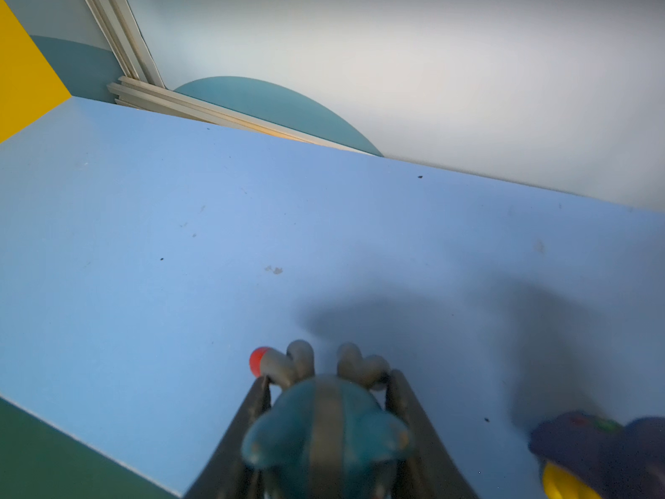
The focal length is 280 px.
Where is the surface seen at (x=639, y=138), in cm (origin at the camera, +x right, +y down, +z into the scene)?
(23.5, -8.0, 22.7)

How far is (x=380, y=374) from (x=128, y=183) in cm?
21.4

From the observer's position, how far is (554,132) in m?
0.247

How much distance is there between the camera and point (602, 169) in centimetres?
25.2

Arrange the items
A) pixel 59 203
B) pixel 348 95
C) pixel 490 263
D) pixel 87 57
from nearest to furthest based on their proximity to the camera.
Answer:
pixel 490 263
pixel 59 203
pixel 348 95
pixel 87 57

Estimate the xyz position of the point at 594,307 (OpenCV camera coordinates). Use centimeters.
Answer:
(13.1, 2.7, 15.2)

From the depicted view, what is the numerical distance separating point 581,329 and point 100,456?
0.223m

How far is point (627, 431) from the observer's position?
91 millimetres

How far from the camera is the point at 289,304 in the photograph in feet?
0.500

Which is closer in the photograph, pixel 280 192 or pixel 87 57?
pixel 280 192

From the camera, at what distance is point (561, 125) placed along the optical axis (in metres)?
0.241

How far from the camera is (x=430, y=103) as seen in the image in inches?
10.64

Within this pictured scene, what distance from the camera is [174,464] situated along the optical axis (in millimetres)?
117

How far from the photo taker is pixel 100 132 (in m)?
0.231

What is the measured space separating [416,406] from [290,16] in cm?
31.8

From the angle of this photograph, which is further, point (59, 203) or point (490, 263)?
point (59, 203)

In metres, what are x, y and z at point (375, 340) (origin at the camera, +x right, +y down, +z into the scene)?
(0.021, 0.041, 0.143)

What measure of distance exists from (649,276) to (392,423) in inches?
7.31

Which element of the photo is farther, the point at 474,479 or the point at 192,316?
the point at 192,316

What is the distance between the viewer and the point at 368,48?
25.6 centimetres

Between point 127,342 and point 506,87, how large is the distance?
12.43 inches

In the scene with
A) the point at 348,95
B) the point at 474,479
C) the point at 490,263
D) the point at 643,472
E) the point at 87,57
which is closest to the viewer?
the point at 643,472

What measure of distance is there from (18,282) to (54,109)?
18.8 cm
